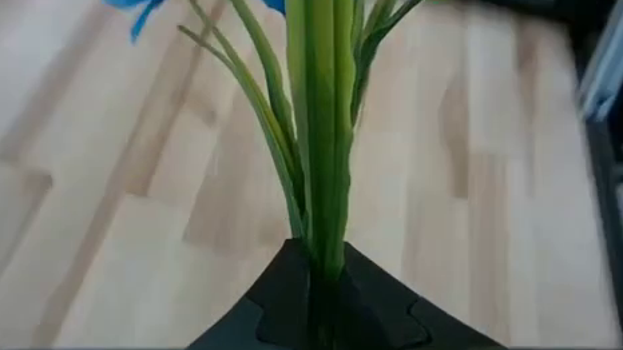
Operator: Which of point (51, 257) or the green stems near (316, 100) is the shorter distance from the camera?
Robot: green stems near (316, 100)
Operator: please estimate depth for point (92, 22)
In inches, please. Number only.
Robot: 12.8
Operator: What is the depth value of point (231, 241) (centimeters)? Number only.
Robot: 25.9
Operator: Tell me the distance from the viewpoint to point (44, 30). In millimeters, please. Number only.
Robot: 311
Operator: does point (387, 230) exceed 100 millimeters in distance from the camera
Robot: yes
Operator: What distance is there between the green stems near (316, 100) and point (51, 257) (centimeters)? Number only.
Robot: 21.1
